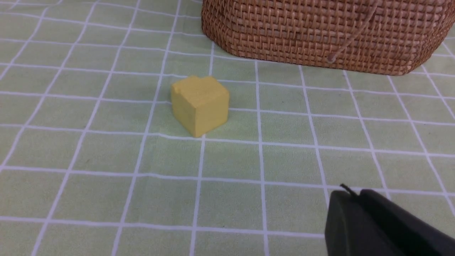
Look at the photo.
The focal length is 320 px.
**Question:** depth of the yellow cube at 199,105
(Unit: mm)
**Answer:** approx. 239 mm

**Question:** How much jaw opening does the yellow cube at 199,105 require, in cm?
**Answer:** approx. 5.1 cm

